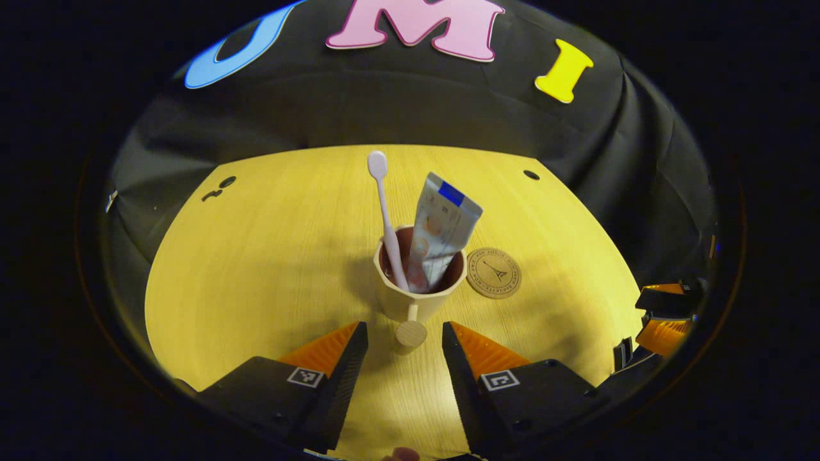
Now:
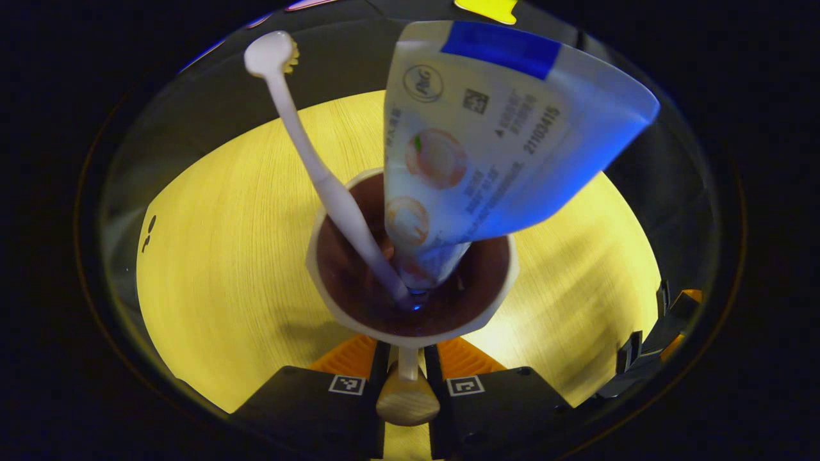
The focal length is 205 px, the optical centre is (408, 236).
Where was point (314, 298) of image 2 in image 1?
hidden
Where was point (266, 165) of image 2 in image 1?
[393, 181]
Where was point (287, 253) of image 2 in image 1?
hidden
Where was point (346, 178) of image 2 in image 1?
hidden
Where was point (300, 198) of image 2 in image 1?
hidden
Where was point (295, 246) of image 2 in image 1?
hidden
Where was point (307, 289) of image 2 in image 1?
hidden
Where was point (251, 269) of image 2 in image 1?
hidden
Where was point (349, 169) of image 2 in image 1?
hidden
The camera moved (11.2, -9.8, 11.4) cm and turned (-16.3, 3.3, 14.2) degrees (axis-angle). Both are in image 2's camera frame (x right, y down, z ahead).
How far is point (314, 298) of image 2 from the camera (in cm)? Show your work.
Same point in image 1: hidden, so can't triangulate
Depth ~ 16.0 cm
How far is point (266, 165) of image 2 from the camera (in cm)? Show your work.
Same point in image 1: (393, 181)
Lens distortion: too large to triangulate
Depth ~ 23.0 cm
